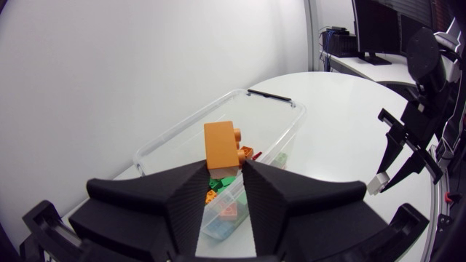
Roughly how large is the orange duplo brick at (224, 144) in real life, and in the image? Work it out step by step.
Actual size ≈ 3.4 cm
Edge pixels: (222, 121), (227, 176)
Size in pixels = √((227 − 222)² + (176 − 121)²) = 55 px
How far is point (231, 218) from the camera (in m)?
0.237
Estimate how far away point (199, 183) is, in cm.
7.7
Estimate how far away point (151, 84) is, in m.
0.493
